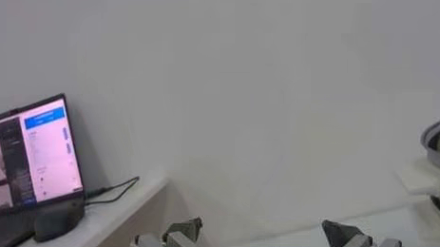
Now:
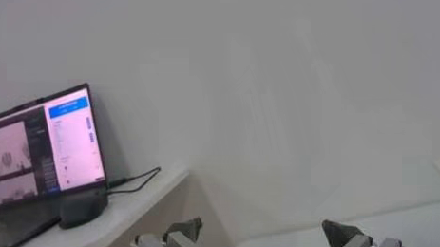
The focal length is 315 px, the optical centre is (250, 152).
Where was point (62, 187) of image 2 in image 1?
[38, 199]
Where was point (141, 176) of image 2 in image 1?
[119, 185]
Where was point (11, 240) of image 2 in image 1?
out of view
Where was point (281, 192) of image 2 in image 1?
[259, 199]
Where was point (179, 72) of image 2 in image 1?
[156, 83]
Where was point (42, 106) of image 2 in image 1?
[17, 117]
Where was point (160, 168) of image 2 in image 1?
[138, 177]
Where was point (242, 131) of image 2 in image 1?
[220, 140]
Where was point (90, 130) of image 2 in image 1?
[67, 141]
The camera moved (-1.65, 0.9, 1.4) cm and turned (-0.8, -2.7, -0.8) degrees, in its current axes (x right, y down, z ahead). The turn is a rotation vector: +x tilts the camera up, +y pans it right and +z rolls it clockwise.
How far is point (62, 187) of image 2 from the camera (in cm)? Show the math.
Same point in image 1: (38, 199)
Lens distortion: small
Without the rotation = (38, 199) rotated by (0.8, 2.7, 0.8) degrees = (59, 190)
Shift in x = 59 − 62 = -3 px, too small to triangulate
Depth by eye ≈ 73.4 cm
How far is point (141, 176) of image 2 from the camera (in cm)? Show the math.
Same point in image 1: (119, 185)
Lens distortion: small
Without the rotation = (119, 185) rotated by (0.8, 2.7, 0.8) degrees = (136, 178)
Shift in x = 136 − 141 = -5 px, too small to triangulate
Depth by eye ≈ 74.1 cm
